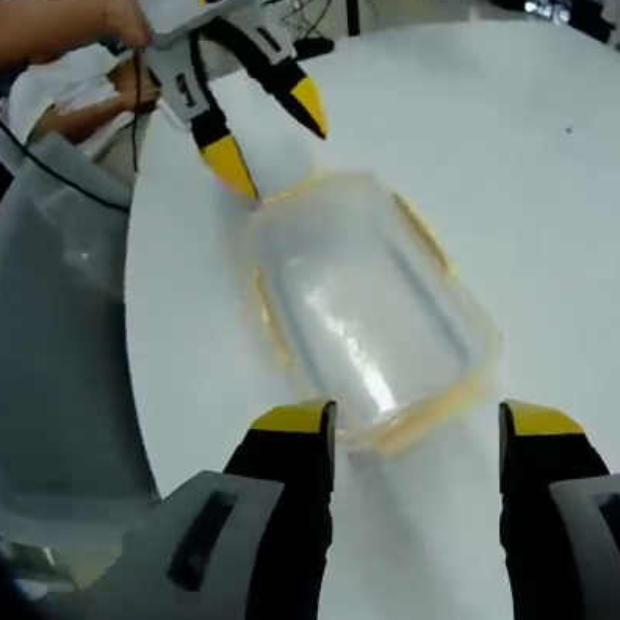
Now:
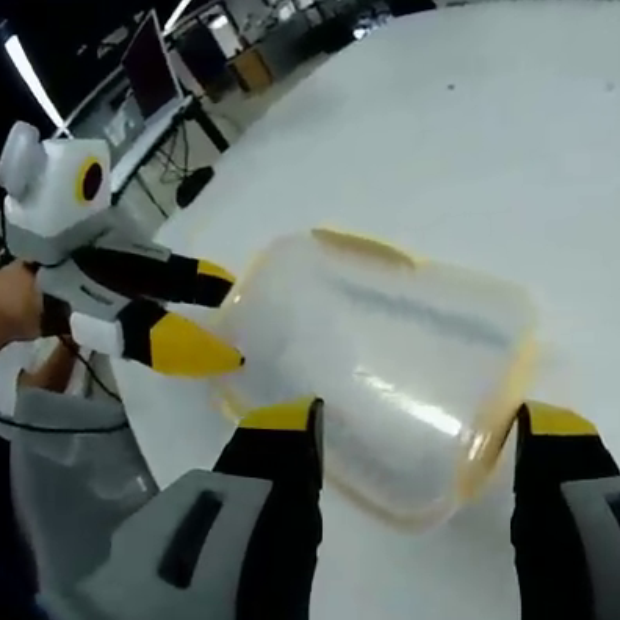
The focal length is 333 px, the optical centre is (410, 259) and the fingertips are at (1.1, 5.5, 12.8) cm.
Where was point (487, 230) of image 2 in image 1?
[514, 272]
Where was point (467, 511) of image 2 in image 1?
[371, 453]
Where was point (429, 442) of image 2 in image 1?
[363, 405]
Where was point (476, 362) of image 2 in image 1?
[435, 365]
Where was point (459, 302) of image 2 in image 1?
[459, 311]
